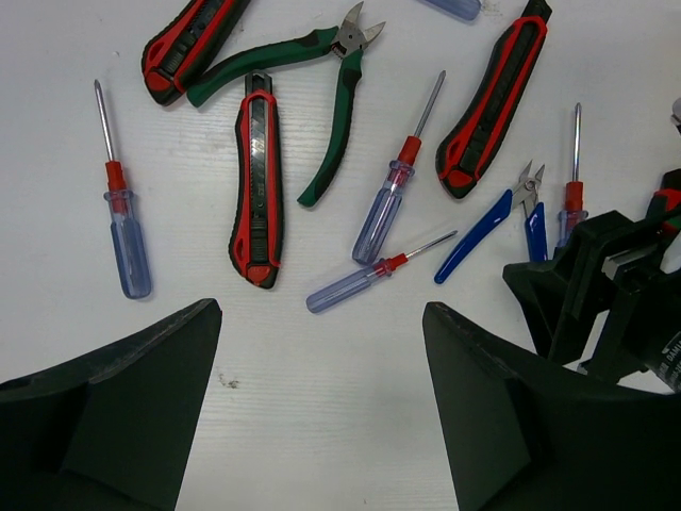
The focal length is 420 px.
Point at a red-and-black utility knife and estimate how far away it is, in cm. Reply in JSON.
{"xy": [466, 153], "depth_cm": 30.6}
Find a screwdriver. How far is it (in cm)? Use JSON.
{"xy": [126, 231], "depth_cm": 30.5}
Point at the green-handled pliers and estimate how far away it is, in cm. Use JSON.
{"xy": [348, 42], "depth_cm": 30.5}
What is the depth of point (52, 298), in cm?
31.9
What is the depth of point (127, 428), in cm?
8.5
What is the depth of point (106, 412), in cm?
7.8
